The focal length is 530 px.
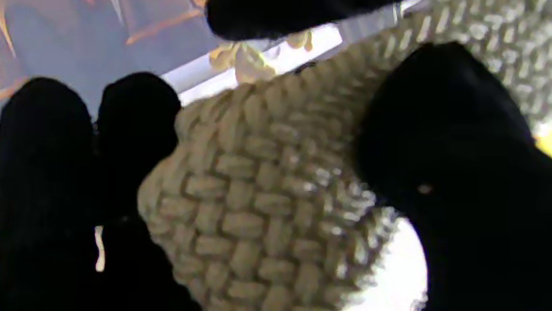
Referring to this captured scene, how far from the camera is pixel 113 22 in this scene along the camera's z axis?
0.389m

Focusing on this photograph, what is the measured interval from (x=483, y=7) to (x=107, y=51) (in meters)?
0.325

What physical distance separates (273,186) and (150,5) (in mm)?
367

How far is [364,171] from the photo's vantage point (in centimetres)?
8.5

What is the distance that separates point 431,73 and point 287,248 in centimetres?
3.4

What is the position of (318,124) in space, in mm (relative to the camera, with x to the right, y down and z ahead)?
(6, -4, 85)

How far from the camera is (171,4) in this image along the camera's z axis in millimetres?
428

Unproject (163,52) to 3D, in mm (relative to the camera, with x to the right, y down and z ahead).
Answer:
(-89, -82, 420)

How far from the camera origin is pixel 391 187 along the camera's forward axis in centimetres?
7.9

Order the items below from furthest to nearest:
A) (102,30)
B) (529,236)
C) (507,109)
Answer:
1. (102,30)
2. (507,109)
3. (529,236)

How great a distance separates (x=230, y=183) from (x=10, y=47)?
1.030 feet

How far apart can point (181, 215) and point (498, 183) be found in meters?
0.040

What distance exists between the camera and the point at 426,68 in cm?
8.9

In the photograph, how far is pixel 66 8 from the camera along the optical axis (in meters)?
0.363

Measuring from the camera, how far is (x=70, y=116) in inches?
3.42

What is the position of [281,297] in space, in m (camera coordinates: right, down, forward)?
(0.001, 0.020, 0.077)

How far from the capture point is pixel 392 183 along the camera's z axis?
0.259 ft

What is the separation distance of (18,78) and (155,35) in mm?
118

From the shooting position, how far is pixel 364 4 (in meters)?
0.143

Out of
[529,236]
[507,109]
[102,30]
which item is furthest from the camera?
[102,30]

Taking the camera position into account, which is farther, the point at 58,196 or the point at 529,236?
the point at 58,196

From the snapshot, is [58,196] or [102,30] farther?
[102,30]

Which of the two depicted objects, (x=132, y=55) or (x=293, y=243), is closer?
(x=293, y=243)
